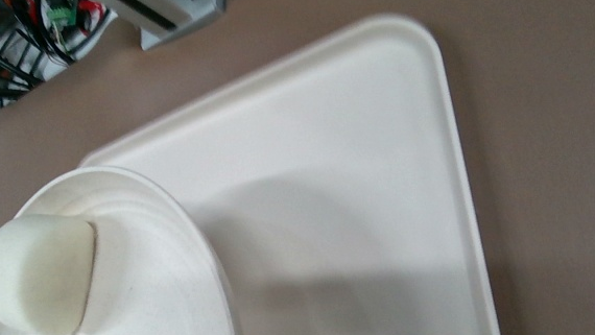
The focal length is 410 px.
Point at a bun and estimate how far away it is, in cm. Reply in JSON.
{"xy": [38, 276], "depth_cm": 19.8}
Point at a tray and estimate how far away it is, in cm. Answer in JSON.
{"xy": [351, 204], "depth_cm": 21.4}
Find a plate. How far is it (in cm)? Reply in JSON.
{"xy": [152, 267], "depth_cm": 20.4}
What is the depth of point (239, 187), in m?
0.257
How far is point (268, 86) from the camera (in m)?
0.253
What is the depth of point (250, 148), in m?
0.257
